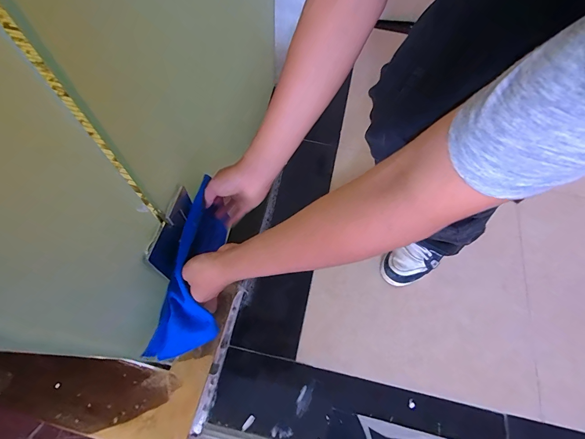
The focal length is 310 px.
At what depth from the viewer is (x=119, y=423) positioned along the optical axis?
1.638ft

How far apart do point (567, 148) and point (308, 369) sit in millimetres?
640

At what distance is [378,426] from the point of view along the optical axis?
0.613m

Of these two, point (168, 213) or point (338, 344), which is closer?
point (168, 213)

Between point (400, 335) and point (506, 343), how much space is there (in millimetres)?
252

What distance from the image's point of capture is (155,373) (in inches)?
20.96

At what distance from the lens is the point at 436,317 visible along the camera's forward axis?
2.393ft

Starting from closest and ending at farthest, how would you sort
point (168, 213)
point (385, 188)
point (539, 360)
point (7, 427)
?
point (385, 188), point (168, 213), point (7, 427), point (539, 360)

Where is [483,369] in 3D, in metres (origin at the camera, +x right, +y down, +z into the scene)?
(0.421, 0.332, 0.680)

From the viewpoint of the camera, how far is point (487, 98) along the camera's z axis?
0.171 metres

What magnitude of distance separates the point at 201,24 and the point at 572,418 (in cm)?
103.0

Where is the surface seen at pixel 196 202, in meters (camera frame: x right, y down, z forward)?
(-0.144, -0.026, 0.466)

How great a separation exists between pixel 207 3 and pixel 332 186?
533mm

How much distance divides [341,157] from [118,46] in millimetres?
606

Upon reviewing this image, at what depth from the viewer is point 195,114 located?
0.560 m

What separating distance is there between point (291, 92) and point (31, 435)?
0.767 meters

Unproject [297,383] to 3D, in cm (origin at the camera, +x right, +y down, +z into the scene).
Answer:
(1.1, 34.9, 65.4)

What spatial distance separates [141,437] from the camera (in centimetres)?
49.5

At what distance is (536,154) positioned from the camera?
0.160 metres

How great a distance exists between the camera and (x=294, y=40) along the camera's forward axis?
360 mm

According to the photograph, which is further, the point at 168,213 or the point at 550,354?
the point at 550,354

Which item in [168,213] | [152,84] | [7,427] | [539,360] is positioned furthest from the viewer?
[539,360]

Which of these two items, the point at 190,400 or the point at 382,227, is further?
the point at 190,400
